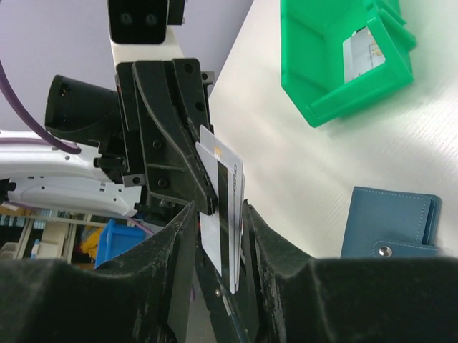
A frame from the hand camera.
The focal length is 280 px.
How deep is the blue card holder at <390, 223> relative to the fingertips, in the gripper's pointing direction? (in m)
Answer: About 0.046m along the axis.
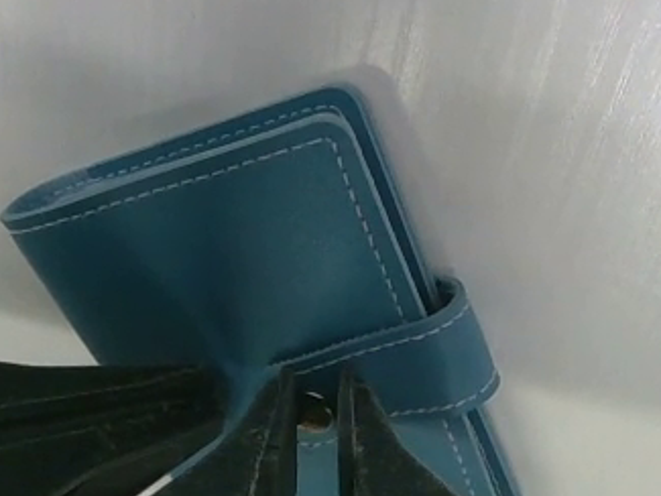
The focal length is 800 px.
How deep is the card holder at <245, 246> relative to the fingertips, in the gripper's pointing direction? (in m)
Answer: About 0.017m along the axis.
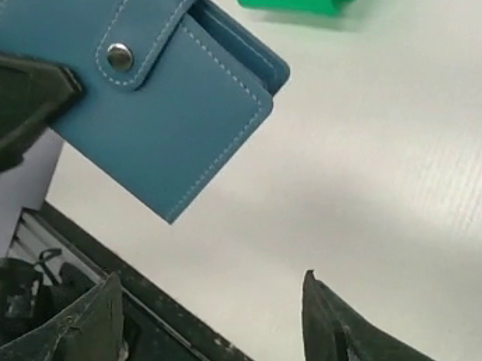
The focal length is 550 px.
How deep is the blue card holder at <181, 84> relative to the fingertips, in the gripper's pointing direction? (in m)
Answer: About 0.076m along the axis.
